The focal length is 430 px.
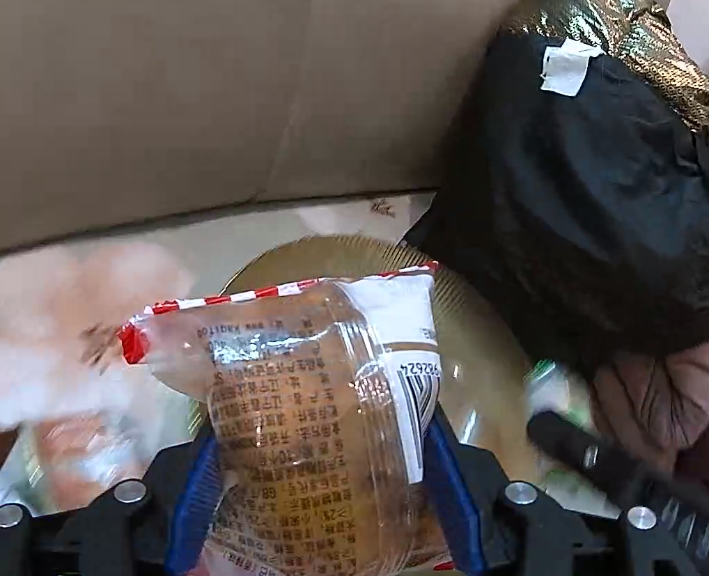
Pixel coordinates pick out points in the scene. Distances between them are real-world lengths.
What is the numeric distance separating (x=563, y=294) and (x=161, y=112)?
0.348 m

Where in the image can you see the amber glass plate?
(476, 304)

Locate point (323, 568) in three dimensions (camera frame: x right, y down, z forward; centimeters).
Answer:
(-0.8, 8.3, 10.8)

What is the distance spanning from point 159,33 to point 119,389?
0.243 metres

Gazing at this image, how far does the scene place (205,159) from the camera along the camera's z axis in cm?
32.4

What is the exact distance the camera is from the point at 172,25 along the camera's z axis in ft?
0.739

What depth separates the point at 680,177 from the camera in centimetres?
30.1

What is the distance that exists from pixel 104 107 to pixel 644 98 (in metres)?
0.438

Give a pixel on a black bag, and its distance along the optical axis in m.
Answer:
(595,191), 0.309 m

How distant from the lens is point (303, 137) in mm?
367

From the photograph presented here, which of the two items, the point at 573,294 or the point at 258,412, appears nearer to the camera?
the point at 258,412

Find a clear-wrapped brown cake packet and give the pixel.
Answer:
(317, 437)

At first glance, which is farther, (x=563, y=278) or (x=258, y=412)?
(x=563, y=278)

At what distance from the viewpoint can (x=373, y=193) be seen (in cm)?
51.4

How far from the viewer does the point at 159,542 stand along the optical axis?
0.068 metres

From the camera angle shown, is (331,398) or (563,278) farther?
(563,278)

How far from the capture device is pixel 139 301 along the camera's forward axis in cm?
30.2

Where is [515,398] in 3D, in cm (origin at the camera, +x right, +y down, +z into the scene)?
(13.5, 9.0, 33.2)

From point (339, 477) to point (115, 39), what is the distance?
27.2 cm

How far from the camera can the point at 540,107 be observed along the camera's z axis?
13.48 inches
